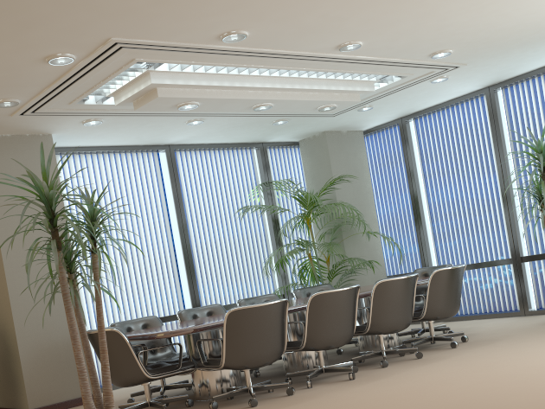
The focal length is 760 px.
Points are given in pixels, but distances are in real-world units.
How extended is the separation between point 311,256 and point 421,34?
4.36 metres

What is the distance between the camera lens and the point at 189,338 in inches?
283

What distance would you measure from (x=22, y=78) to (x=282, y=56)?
2.30 meters

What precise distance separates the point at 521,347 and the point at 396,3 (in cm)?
336

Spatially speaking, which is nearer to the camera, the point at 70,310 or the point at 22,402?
the point at 70,310

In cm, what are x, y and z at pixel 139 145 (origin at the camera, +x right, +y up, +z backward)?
(-174, 76, -1014)

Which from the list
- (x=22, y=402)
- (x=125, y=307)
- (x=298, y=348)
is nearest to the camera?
(x=298, y=348)

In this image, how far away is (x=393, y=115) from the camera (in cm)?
1109

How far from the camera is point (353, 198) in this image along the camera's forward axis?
1151cm

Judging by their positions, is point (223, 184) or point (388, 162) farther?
point (388, 162)

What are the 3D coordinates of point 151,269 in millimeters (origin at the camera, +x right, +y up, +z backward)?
(-1588, -853, -10003)

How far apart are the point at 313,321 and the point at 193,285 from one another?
3744 mm

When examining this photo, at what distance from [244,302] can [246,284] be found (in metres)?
1.98

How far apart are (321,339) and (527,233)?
170 inches

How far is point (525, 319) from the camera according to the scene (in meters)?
9.52

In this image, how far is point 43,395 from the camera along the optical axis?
8038 millimetres

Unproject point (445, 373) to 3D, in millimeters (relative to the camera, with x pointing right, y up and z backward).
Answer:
(1479, -1432, -6379)

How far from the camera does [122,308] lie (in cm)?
966

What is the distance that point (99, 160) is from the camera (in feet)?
32.3

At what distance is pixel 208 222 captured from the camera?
1072 cm

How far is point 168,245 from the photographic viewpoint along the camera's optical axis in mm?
10296

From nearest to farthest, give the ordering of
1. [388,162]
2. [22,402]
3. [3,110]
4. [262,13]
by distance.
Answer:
[262,13], [3,110], [22,402], [388,162]

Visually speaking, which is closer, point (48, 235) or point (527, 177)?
point (48, 235)
